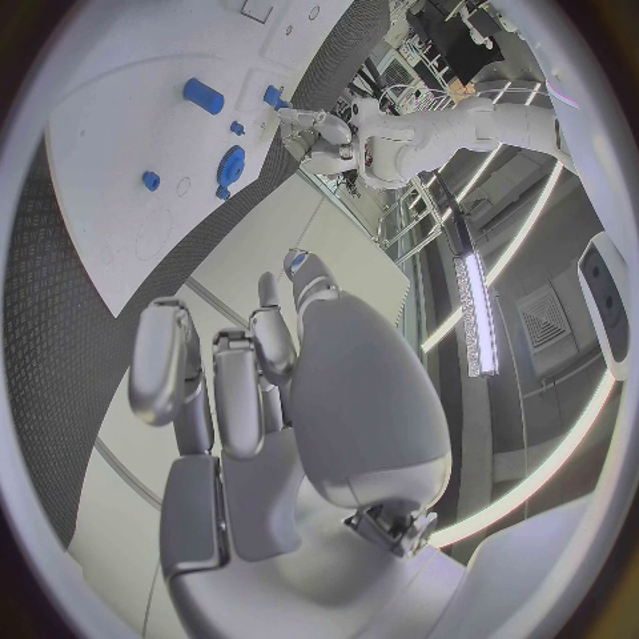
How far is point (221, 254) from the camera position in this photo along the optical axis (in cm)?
93.1

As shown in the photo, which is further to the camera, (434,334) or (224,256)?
(434,334)

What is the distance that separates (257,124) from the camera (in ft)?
0.755

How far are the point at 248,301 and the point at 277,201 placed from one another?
58.0cm

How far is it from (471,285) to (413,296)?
5.864 feet

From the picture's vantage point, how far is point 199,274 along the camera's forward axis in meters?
0.869

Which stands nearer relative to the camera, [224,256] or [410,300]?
[224,256]

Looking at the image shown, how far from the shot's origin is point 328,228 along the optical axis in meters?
1.231

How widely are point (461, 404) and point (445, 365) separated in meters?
0.439

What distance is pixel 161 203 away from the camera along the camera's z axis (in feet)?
0.513

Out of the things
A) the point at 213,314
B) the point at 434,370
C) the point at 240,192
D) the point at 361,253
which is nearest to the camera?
the point at 240,192

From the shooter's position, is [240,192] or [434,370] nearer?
[240,192]

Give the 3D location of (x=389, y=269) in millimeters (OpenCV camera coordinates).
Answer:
(636, -327, 1395)

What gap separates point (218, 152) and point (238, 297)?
0.814 meters

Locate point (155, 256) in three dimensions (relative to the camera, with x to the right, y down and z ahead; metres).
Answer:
(-0.236, -0.075, 0.200)

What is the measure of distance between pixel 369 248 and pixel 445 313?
142.4cm

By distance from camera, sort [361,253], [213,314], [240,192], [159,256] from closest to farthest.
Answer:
[159,256] < [240,192] < [213,314] < [361,253]

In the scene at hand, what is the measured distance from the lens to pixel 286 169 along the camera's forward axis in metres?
0.583

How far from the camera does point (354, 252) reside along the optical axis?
1293 millimetres

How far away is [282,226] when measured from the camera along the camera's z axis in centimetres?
110.4

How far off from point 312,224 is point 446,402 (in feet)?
6.690

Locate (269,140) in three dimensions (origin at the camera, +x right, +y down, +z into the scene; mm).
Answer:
(-94, -310, 310)

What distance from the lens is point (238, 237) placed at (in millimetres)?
981
